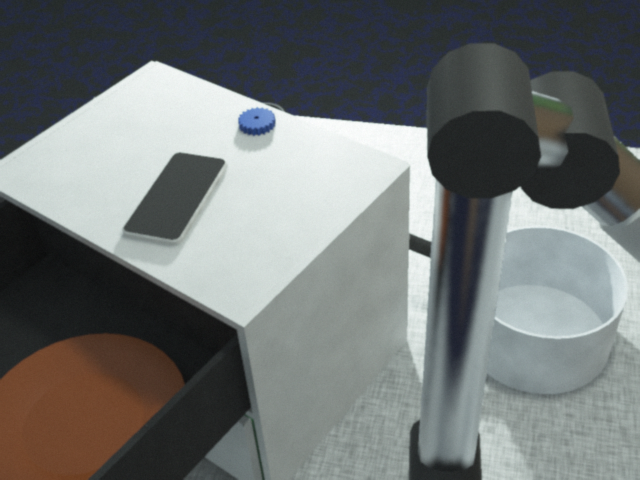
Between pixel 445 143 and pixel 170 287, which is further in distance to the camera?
pixel 170 287

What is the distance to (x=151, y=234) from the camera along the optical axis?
0.928m

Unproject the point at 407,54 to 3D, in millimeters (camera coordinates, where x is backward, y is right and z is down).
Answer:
(-3036, 303, -642)

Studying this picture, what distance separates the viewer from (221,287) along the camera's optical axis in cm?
87.7

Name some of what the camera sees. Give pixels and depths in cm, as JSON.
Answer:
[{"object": "pot", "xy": [552, 302], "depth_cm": 124.3}, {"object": "gear", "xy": [256, 121], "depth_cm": 106.1}]

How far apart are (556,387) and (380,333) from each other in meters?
0.236

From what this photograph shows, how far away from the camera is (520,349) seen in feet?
3.564

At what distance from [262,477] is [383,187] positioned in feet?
1.228

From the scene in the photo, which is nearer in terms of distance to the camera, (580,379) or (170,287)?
(170,287)

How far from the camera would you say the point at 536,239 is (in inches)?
47.67

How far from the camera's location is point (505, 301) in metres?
1.250

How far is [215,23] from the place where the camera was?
3268 mm

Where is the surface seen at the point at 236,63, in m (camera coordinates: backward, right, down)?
(-3.057, -0.291, -0.615)

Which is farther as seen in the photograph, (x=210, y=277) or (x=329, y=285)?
(x=329, y=285)

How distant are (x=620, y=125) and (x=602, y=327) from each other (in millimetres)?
1772

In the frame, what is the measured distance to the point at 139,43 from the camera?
3.194 metres

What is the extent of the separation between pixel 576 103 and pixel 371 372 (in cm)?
60.0

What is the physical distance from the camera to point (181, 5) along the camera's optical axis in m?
3.383
